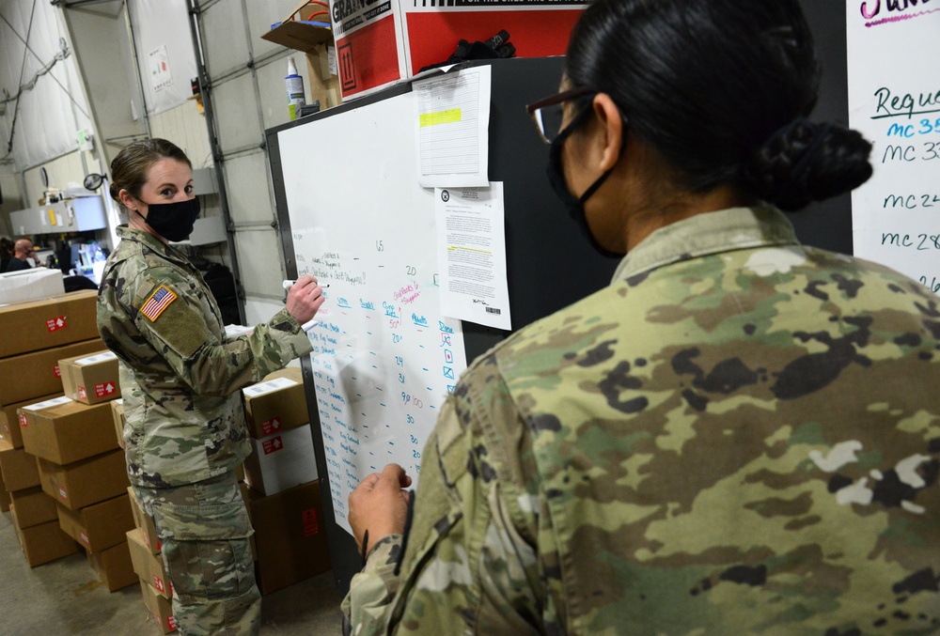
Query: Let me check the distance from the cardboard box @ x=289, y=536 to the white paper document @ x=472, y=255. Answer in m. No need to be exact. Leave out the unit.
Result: 1.59
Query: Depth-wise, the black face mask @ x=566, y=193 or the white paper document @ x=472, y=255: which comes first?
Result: black face mask
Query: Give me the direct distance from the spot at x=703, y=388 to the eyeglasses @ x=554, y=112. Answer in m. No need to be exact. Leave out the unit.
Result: 0.35
